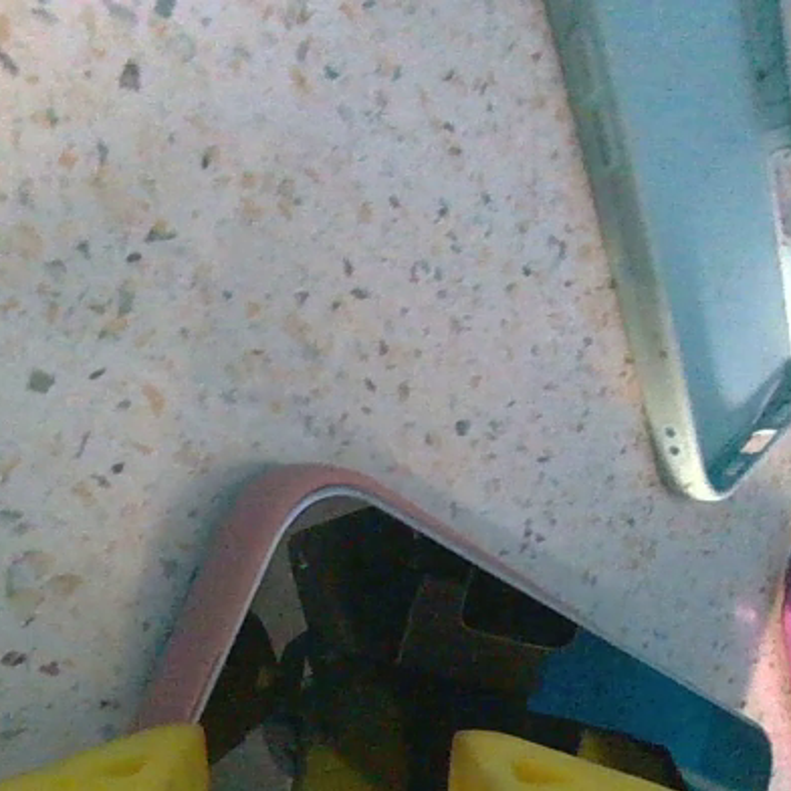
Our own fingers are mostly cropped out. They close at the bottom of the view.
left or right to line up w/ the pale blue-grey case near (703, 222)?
Right.

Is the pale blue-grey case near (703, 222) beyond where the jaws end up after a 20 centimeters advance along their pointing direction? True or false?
False.

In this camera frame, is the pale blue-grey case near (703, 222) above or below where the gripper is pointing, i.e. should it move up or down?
Up.

